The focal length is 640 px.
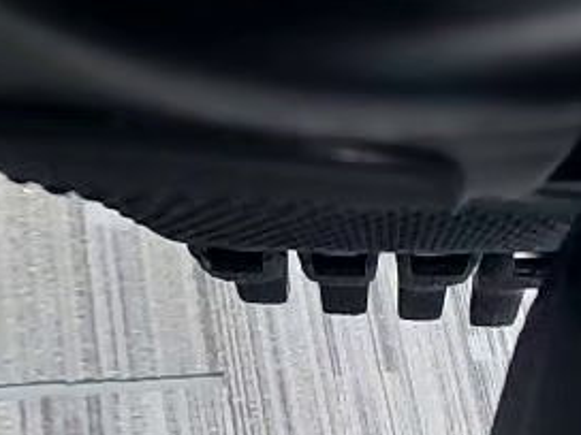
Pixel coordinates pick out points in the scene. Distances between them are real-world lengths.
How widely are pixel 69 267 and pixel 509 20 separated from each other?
627mm

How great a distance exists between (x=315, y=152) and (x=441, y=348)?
0.702 m

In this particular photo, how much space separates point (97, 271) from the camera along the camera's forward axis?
63.8cm

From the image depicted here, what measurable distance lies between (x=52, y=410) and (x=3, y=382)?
0.149ft

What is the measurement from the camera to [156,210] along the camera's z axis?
7.8cm

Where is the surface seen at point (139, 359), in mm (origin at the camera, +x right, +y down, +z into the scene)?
(-141, 134, 611)

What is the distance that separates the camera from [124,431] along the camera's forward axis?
22.84 inches

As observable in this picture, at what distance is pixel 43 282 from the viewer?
62.2 cm

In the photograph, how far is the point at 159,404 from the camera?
598mm

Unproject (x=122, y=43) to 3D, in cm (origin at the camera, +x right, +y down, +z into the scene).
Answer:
(-1.2, -1.2, 5.2)

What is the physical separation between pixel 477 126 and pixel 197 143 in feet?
0.076

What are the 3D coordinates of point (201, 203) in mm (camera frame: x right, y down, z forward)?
(-9, -1, 69)

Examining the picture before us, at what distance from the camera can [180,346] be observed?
0.627 meters

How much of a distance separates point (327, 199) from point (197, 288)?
0.610m

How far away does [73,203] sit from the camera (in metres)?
0.660

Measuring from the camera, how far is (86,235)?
0.650 meters

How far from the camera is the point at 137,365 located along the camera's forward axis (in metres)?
0.608
